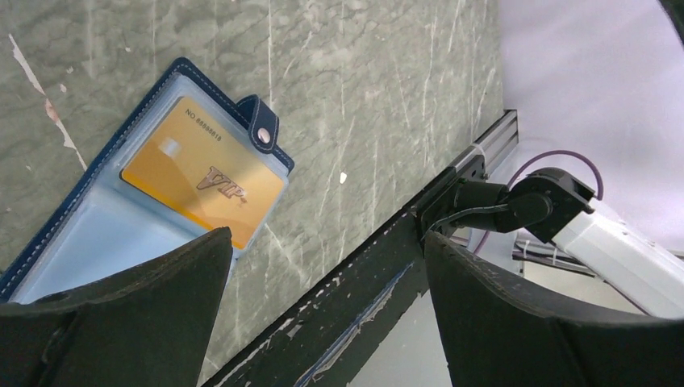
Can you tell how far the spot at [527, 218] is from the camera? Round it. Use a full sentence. In this image, the depth of the spot at [527, 218] is roughly 39 centimeters.
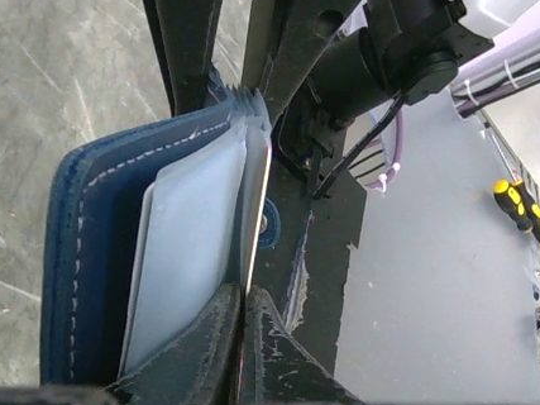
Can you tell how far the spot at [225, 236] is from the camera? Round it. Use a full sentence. In this image, the depth of the spot at [225, 236] is roughly 13 centimeters.
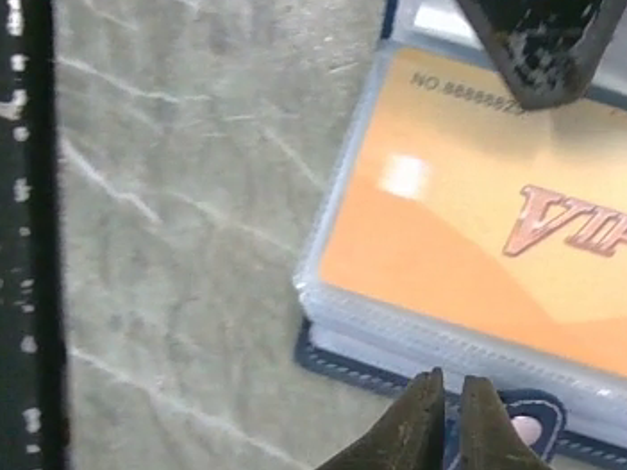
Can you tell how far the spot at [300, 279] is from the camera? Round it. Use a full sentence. In this image, the depth of the spot at [300, 279] is roughly 17 centimeters.
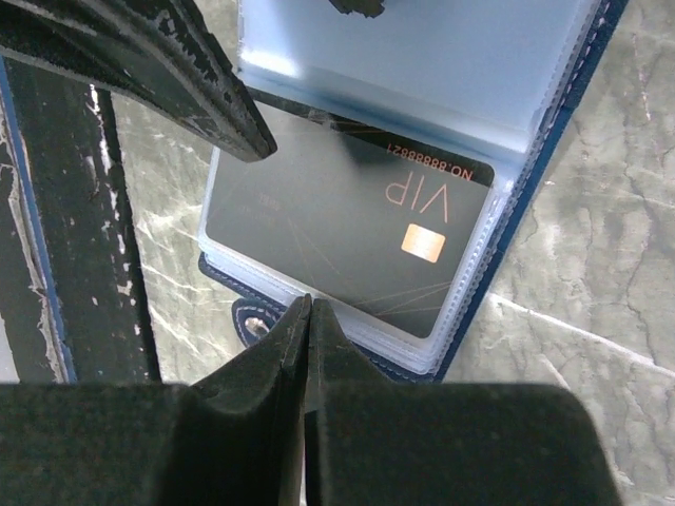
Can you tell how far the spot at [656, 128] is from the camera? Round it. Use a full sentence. In this image, the depth of the spot at [656, 128] is roughly 11 centimeters.
